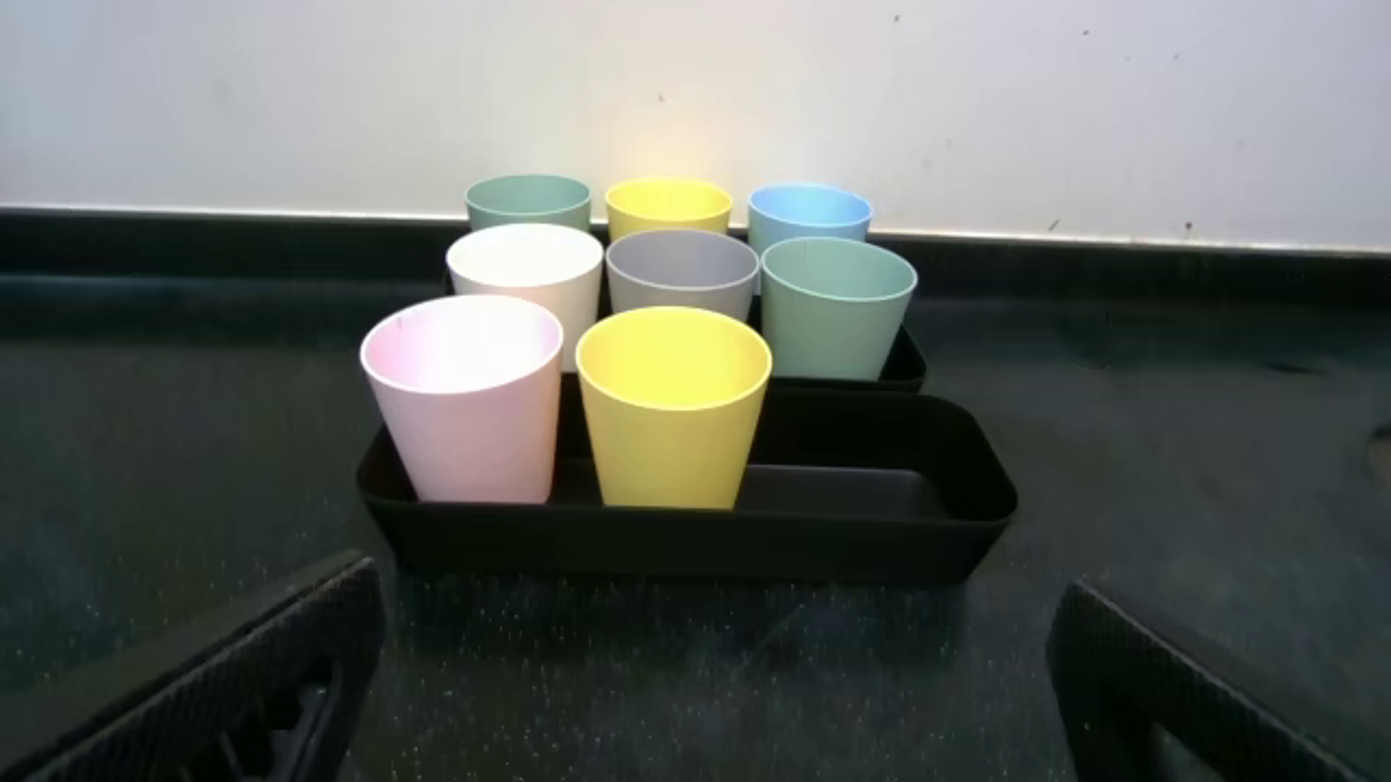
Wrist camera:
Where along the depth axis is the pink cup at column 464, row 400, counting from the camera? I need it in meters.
Close to 0.248 meters.

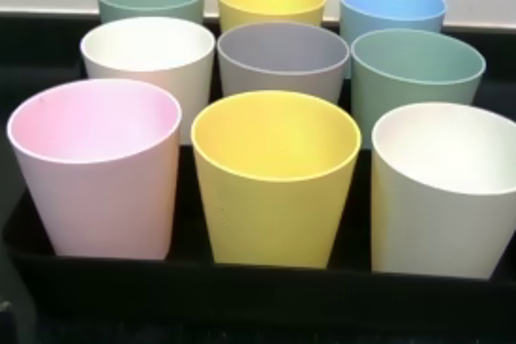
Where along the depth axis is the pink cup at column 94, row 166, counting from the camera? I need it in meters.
Close to 0.247 meters.

